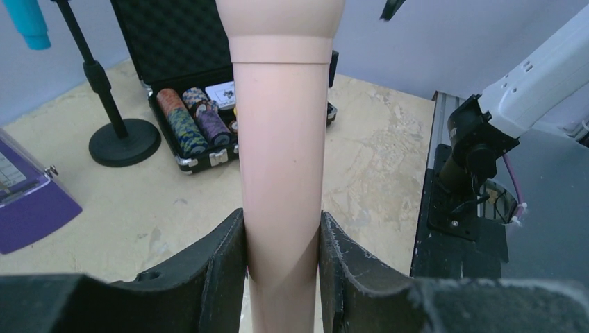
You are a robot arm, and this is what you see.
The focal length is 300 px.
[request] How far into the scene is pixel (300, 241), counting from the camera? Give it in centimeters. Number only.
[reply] 11.9
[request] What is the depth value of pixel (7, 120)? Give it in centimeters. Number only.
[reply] 52.5
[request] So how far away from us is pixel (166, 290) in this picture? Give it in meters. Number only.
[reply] 0.054
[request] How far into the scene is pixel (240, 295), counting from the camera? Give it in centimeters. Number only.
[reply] 12.3
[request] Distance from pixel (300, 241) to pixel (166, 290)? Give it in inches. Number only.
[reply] 2.7
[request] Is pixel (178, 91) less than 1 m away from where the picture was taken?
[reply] Yes
